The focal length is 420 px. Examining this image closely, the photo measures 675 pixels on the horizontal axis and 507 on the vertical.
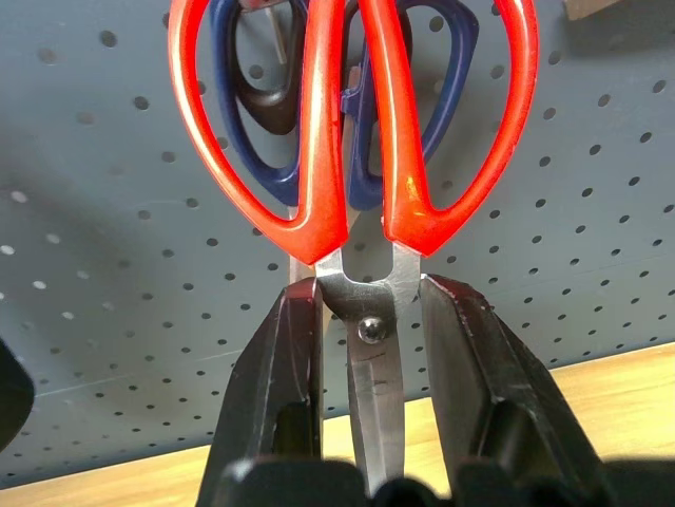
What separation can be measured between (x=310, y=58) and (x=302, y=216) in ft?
0.116

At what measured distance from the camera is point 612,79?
177mm

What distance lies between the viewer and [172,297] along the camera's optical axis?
0.231 metres

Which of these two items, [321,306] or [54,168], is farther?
[54,168]

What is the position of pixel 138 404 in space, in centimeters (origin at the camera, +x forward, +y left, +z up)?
(29.2, 14.0, -10.3)

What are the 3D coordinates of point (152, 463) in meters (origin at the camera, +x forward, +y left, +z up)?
(0.326, 0.145, -0.162)

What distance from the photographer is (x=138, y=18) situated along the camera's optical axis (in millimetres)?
147

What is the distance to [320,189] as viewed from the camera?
0.097 metres

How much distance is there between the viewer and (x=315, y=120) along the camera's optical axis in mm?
94

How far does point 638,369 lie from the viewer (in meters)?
0.293

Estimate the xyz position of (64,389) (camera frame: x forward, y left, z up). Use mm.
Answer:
(274, 181, -87)

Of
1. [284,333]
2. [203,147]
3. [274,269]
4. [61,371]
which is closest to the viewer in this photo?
[284,333]

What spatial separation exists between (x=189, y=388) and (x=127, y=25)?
223 millimetres

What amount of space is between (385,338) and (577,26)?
14.9cm

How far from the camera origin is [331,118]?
0.309 ft

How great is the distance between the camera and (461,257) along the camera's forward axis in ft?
0.762

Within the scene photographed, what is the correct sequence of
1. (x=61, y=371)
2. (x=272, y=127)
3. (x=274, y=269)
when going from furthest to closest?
(x=61, y=371)
(x=274, y=269)
(x=272, y=127)

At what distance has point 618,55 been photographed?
17.0cm

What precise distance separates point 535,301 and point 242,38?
223 mm

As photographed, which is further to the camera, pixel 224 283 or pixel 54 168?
pixel 224 283

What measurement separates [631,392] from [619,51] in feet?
0.748

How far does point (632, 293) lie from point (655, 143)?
0.110 metres
